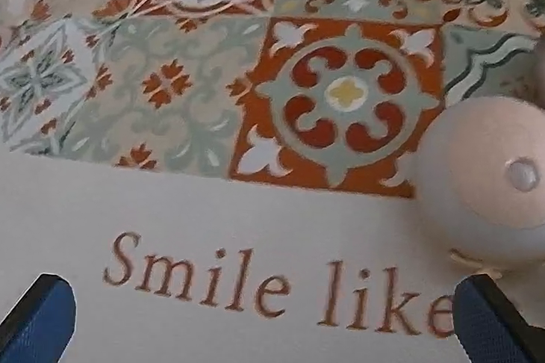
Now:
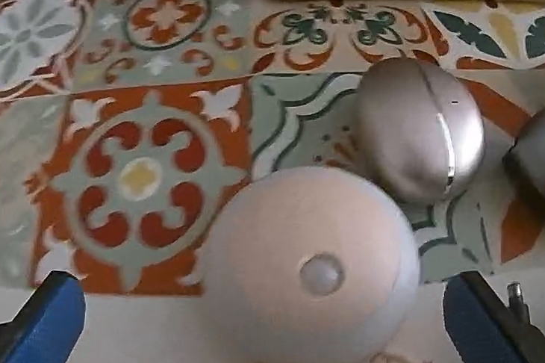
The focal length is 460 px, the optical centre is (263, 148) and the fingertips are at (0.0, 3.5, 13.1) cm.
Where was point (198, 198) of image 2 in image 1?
[399, 116]
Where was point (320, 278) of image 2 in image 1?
[522, 178]
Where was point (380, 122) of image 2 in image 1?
out of view
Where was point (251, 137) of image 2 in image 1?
[444, 74]
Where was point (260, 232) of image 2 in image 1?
[472, 136]
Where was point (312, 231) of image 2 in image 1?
[515, 141]
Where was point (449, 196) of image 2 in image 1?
out of view
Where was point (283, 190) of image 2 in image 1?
[488, 109]
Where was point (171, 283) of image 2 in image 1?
[374, 184]
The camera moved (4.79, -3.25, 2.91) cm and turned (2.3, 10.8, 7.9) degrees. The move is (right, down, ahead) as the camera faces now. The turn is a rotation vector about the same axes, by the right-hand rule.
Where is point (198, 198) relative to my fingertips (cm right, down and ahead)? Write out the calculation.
Same point in image 1: (399, 116)
Lens distortion: small
With the camera's turn undone = (399, 116) rotated by (-2.3, -10.8, -7.9) degrees = (305, 123)
Shift in x = 305 - 198 = 107 px
Pixels from centre = 305 - 263 = 42 px
Depth = (focal length * move right - pixels from centre * move ahead) / shift = (460 * 4.79 - 42 * 2.91) / 107 = (2203.4 - 122.22) / 107 = 2081.18 / 107 = 19.5 cm
Right of the camera = (x - centre x) * depth / focal length = (198 - 263) * 19.5 / 460 = -2.8 cm
Down from the camera = (y - centre y) * depth / focal length = (198 - 148) * 19.5 / 460 = 2.1 cm
Offset = (right, down, depth) - fingertips = (-2.8, 2.1, 19.5) - (0.0, 3.5, 13.1) = (-2.8, -1.4, 6.4) cm
Between the fingers? no
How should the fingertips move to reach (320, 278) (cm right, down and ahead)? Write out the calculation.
Same point in image 1: (522, 178)
Lens distortion: large, but it mostly cancels out here
With the camera's turn undone = (522, 178) rotated by (-2.3, -10.8, -7.9) degrees = (421, 166)
Shift in y = 166 - 278 = -112 px
Pixels from centre = 166 - 148 = 18 px
Depth = (focal length * move down - pixels from centre * move ahead) / shift = (460 * (-3.25) - 18 * 2.91) / (-112) = (-1495 - 52.38) / (-112) = -1547.38 / (-112) = 13.8 cm
Right of the camera = (x - centre x) * depth / focal length = (320 - 263) * 13.8 / 460 = 1.7 cm
Down from the camera = (y - centre y) * depth / focal length = (278 - 148) * 13.8 / 460 = 3.9 cm
Offset = (right, down, depth) - fingertips = (1.7, 3.9, 13.8) - (0.0, 3.5, 13.1) = (1.7, 0.4, 0.7) cm
Between the fingers? maybe
